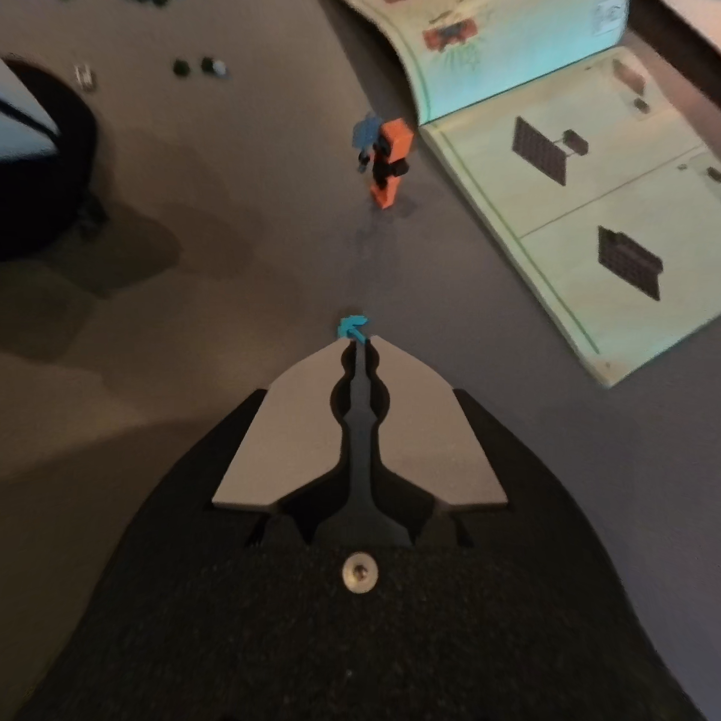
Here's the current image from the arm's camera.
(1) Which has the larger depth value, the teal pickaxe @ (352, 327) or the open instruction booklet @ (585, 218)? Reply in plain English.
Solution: The open instruction booklet sits farther back.
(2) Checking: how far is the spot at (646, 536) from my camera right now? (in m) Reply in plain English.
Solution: The depth is 0.155 m.
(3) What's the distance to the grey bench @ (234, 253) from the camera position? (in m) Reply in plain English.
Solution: Roughly 0.176 m from the viewpoint.
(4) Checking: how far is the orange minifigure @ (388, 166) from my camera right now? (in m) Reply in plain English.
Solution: Depth: 0.161 m.
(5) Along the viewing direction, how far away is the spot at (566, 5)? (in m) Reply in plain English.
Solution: Estimated at 0.203 m.
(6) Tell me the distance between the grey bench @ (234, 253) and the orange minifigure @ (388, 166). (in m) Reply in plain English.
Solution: 0.099 m
